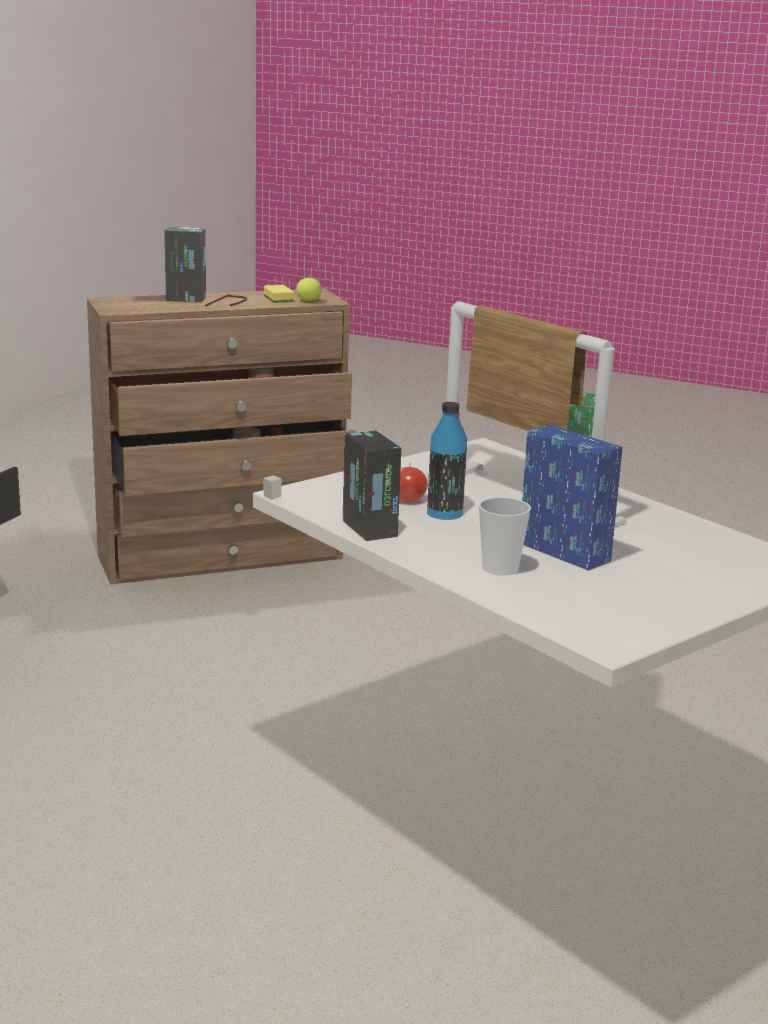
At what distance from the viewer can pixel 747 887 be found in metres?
2.52

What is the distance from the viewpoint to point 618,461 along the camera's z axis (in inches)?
87.22

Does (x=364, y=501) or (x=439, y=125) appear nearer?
(x=364, y=501)

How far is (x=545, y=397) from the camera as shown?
239.7 cm

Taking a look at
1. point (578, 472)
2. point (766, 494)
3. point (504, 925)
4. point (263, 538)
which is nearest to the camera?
point (578, 472)

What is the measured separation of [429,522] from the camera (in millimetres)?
2424

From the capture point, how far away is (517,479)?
2.65 metres

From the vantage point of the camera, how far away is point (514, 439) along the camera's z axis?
16.358 ft

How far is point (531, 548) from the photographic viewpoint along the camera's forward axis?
2.33 meters

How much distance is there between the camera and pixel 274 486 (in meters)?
2.50

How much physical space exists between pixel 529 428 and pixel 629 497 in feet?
0.89

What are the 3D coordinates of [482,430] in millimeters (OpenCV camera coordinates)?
(362, -299, 5074)

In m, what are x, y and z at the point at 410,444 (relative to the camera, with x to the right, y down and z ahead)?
(0.094, -0.239, 4.889)

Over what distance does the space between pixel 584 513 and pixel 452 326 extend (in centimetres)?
51.0

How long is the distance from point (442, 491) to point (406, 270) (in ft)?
12.83

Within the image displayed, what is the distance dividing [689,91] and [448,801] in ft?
12.00

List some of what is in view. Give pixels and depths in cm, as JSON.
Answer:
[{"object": "cup", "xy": [502, 534], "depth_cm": 218.0}, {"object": "bottle", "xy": [447, 466], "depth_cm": 240.2}]

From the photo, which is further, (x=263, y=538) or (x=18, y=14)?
(x=18, y=14)
